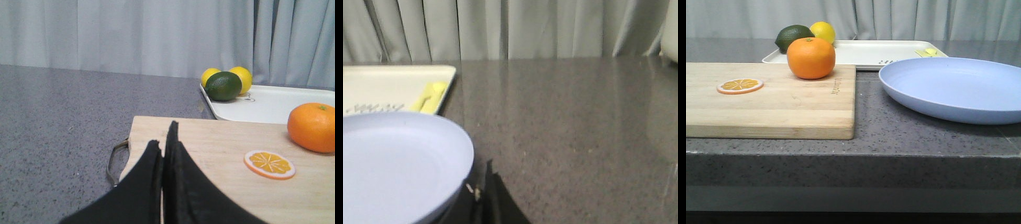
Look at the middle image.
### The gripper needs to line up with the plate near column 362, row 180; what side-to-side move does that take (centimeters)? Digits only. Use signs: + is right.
-12.0

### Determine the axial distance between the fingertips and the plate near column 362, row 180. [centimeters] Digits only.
18.4

